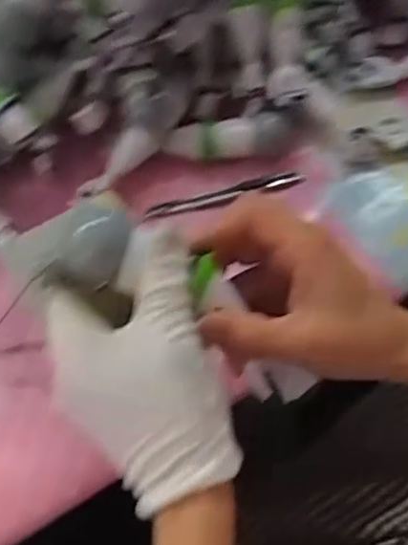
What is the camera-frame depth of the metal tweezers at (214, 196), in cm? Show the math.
Edge pixels: (143, 217), (303, 175)
Actual size parallel to the image plane ≈ 13.1 cm
Size in pixels = √((303 − 143)² + (217 − 175)²) = 165 px
Focal length ≈ 650 px
Depth = focal length × actual size / size in pixels = 650 × 13.1 / 165 = 51.6 cm
